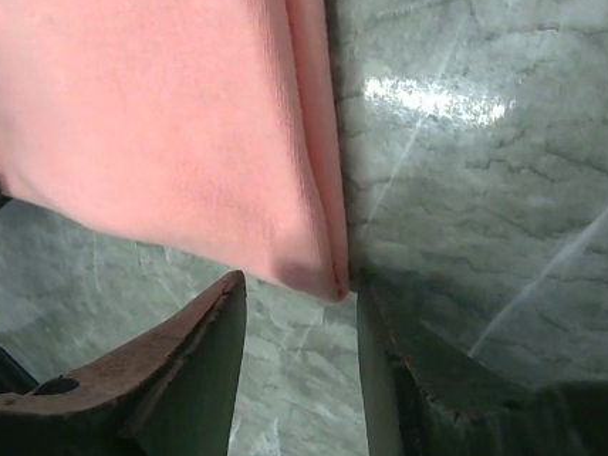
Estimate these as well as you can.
Question: How far apart, point to point, are point (283, 266) and point (132, 333) in inches? Roughly is fine.
Answer: 6

Question: Taking point (414, 388) as the closer one, how much farther is point (283, 266) in inches? Roughly is fine.
Answer: 3

Question: What depth does the camera see point (222, 175) at in inches? Roughly is fine.
Answer: 6

Question: Tell me how far into the scene point (132, 333) sits, measured from the camera. Use inches. Roughly is fine.
Answer: 11

Question: How far away does point (222, 37) sit from the point where this was shot in inches? Roughly is fine.
Answer: 5

Question: In terms of distance from the camera, by what margin does point (128, 174) exceed point (165, 445) in inches? Roughly is fine.
Answer: 4

